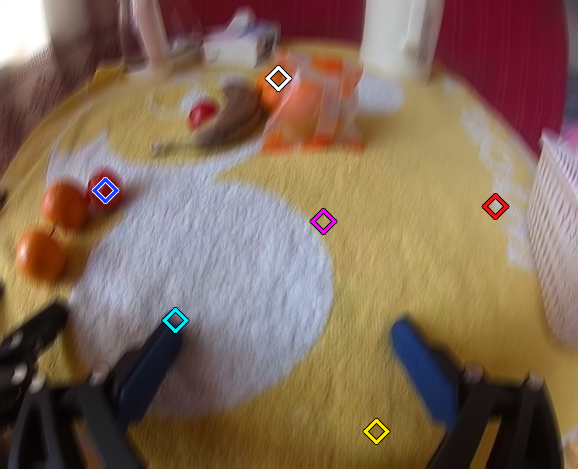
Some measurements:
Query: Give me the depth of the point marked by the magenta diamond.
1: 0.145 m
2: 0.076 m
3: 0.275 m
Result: 1: 0.145 m
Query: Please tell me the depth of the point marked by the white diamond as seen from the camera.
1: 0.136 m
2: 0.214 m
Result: 2: 0.214 m
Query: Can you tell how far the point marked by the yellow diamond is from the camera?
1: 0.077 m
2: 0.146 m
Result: 1: 0.077 m
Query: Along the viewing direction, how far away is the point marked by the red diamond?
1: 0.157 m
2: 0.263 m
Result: 1: 0.157 m
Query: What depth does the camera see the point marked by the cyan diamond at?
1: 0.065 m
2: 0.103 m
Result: 2: 0.103 m
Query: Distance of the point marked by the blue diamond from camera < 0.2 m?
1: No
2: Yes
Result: 2: Yes
